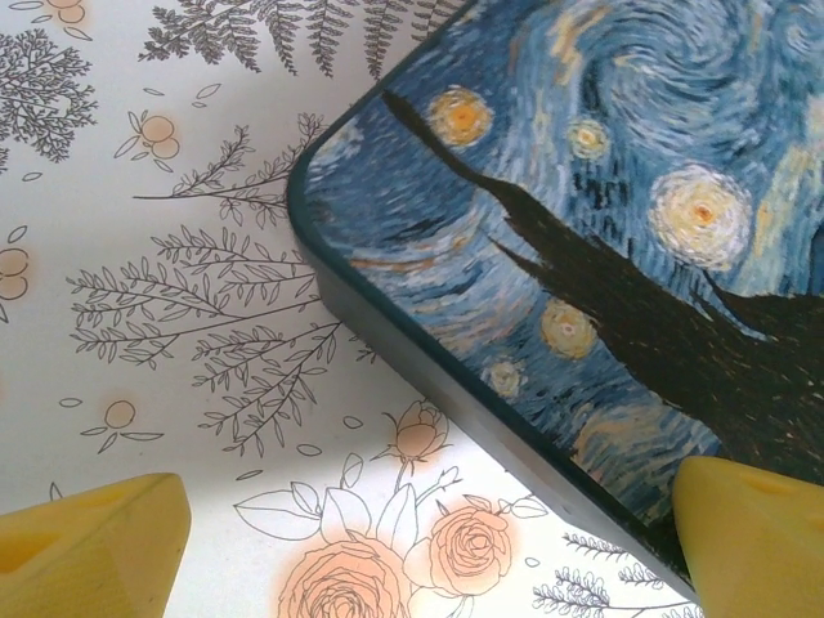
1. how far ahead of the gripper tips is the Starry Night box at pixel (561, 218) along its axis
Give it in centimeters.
3.1 centimeters.
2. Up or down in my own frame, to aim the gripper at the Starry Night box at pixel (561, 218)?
Up.
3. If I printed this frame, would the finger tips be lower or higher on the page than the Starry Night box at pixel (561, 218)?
Lower.
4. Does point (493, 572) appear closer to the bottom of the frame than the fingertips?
Yes.
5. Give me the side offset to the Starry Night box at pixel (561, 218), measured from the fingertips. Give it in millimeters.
28 millimeters right.
